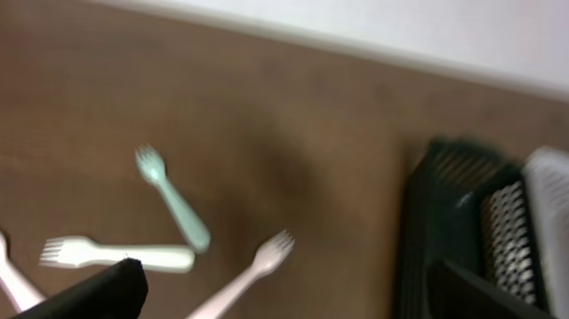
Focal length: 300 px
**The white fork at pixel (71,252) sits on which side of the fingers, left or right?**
For the white fork at pixel (71,252), it's left.

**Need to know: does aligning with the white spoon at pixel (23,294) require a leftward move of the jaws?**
yes

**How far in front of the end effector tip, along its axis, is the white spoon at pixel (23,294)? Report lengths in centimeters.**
14.4 cm more.

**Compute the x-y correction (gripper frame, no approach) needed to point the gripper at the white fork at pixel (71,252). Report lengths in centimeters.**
Go 22.8 cm left and 15.2 cm down.

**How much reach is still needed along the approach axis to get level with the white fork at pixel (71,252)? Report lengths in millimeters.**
Something like 180 mm.

